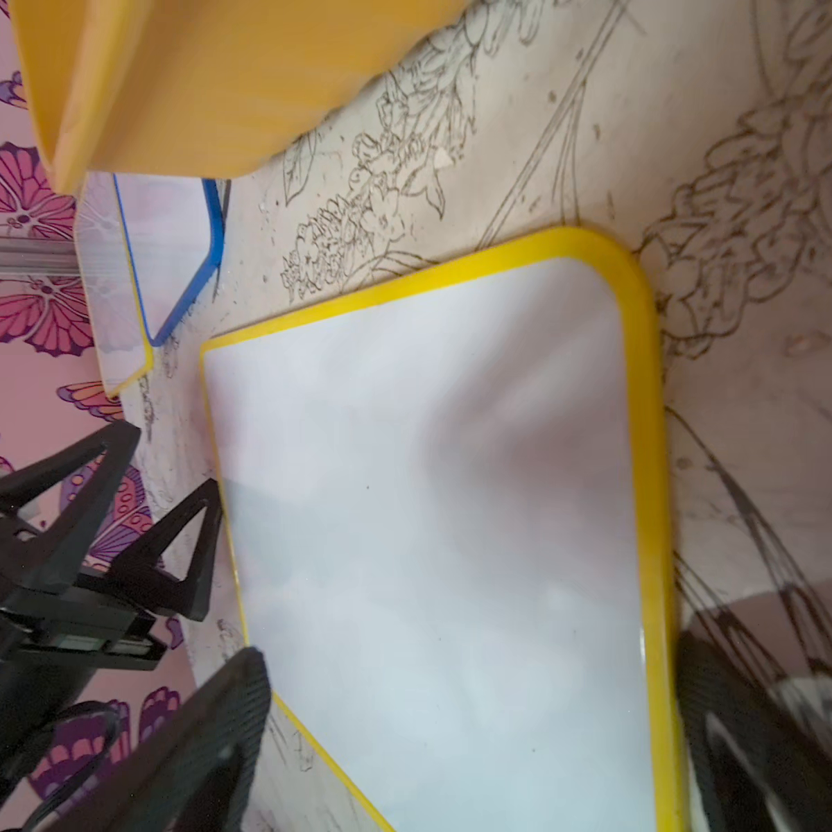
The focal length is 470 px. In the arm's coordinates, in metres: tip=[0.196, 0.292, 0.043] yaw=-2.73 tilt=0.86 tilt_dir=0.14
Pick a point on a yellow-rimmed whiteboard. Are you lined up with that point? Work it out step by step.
Yellow-rimmed whiteboard: at (438, 417)
Where the gripper would land if lowered vertically: (570, 605)
Gap right in the picture ≈ -0.049 m
Gap up in the picture ≈ 0.035 m
Picture right, in the arm's axes = (cos(yaw), sin(yaw)) = (cos(-2.73), sin(-2.73)) = (-0.916, -0.400)
Picture up, in the arm's axes = (-sin(yaw), cos(yaw)) = (0.400, -0.916)
Move = gap right × picture right + gap up × picture up = -0.049 × (-0.916, -0.400) + 0.035 × (0.400, -0.916) = (0.059, -0.012) m
New position = tip + move = (0.196, 0.292) + (0.059, -0.012) = (0.255, 0.280) m
Length of the move = √(0.059² + (-0.012)²) = 0.060 m
Lined up (within 0.02 m)? 0.060 ≥ 0.02, so no
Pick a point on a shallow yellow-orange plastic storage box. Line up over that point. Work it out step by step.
Shallow yellow-orange plastic storage box: at (184, 88)
Where the gripper would land if lowered vertically: (570, 605)
Gap right in the picture ≈ -0.091 m
Gap up in the picture ≈ 0.116 m
Picture right, in the arm's axes = (cos(yaw), sin(yaw)) = (cos(-2.73), sin(-2.73)) = (-0.916, -0.400)
Picture up, in the arm's axes = (-sin(yaw), cos(yaw)) = (0.400, -0.916)
Move = gap right × picture right + gap up × picture up = -0.091 × (-0.916, -0.400) + 0.116 × (0.400, -0.916) = (0.130, -0.070) m
New position = tip + move = (0.196, 0.292) + (0.130, -0.070) = (0.326, 0.222) m
Length of the move = √(0.130² + (-0.070)²) = 0.148 m
Lined up to begin with (within 0.02 m)? 0.148 ≥ 0.02, so no
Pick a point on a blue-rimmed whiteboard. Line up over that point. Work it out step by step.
Blue-rimmed whiteboard: at (170, 206)
Where the gripper would land if lowered vertically: (570, 605)
Gap right in the picture ≈ -0.320 m
Gap up in the picture ≈ 0.115 m
Picture right, in the arm's axes = (cos(yaw), sin(yaw)) = (cos(-2.73), sin(-2.73)) = (-0.916, -0.400)
Picture up, in the arm's axes = (-sin(yaw), cos(yaw)) = (0.400, -0.916)
Move = gap right × picture right + gap up × picture up = -0.320 × (-0.916, -0.400) + 0.115 × (0.400, -0.916) = (0.339, 0.023) m
New position = tip + move = (0.196, 0.292) + (0.339, 0.023) = (0.535, 0.315) m
Length of the move = √(0.339² + 0.023²) = 0.340 m
Lined up to begin with (within 0.02 m)? 0.340 ≥ 0.02, so no
